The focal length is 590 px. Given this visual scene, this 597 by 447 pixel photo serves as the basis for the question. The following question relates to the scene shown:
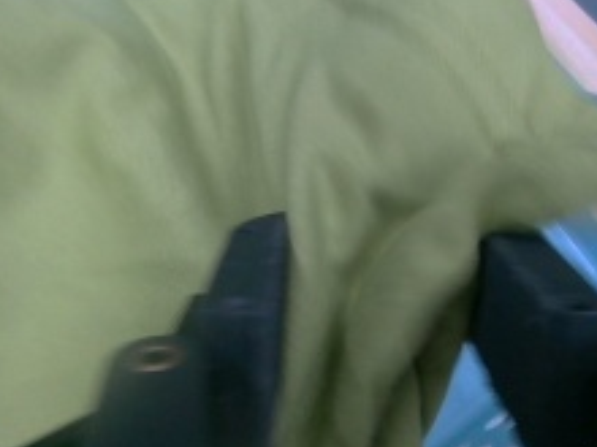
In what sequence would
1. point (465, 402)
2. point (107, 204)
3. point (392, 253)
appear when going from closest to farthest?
point (392, 253) → point (107, 204) → point (465, 402)

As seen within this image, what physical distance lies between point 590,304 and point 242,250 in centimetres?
4.8

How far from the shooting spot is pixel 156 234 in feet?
0.479

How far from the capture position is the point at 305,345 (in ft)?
0.321

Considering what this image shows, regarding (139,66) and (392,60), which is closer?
(392,60)

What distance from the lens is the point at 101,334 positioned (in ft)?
0.478

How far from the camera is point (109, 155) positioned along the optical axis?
0.504 ft

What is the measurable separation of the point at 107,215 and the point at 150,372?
96 millimetres

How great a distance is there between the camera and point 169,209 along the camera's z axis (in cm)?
14.5

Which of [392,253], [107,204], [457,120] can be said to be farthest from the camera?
[107,204]

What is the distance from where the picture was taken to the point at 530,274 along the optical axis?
0.078 metres

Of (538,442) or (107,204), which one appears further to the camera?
(107,204)

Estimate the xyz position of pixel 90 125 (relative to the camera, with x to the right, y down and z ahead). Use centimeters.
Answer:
(-5.4, -2.6, 15.7)

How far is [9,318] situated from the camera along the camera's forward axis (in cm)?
15.5

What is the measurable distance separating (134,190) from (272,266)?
76mm

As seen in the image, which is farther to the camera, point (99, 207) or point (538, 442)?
point (99, 207)

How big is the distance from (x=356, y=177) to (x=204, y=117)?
0.053 meters

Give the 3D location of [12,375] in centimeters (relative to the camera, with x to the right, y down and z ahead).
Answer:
(-7.1, 3.8, 15.0)

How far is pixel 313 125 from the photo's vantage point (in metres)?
0.126

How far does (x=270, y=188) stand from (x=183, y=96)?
4.6 cm

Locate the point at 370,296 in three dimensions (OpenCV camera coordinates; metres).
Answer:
(0.012, 0.012, 0.097)

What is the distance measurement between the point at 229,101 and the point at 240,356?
9.0cm

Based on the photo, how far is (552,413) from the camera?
7.1 centimetres
